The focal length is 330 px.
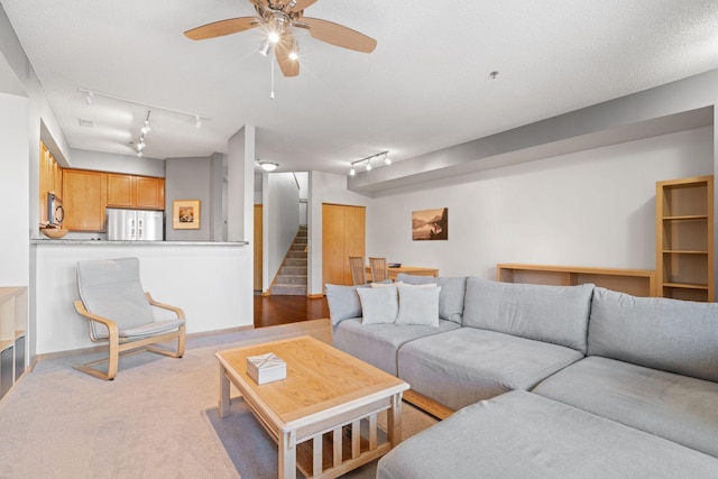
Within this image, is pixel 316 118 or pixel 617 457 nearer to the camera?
pixel 617 457

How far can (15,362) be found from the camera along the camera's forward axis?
97.9 inches

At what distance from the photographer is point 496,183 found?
17.3 ft

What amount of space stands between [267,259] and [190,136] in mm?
3323

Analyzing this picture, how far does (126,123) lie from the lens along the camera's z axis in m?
4.21

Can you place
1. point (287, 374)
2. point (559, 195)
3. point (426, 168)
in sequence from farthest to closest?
point (426, 168) > point (559, 195) > point (287, 374)

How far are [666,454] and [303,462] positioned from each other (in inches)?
55.1

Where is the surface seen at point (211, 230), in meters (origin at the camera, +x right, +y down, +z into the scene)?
(-2.65, -0.16, 5.91)

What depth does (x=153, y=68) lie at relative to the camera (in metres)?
2.85

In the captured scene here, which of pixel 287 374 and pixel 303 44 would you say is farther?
pixel 303 44

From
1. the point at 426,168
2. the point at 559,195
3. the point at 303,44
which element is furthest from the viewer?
the point at 426,168

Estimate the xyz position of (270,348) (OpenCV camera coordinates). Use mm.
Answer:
(-602, 743, 2246)

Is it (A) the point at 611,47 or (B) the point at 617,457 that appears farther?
(A) the point at 611,47

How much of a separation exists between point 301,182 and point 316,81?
6.92 metres

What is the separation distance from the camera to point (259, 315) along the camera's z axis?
5098 mm

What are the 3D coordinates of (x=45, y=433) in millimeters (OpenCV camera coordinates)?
(-1797, 1113, 1885)

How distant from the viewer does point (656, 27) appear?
90.3 inches

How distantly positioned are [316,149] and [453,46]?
3158 millimetres

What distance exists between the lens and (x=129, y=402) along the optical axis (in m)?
2.26

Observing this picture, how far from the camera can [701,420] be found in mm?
1298

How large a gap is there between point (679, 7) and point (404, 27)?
5.70 feet

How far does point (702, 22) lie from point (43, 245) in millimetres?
5591

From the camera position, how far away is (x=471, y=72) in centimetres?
289
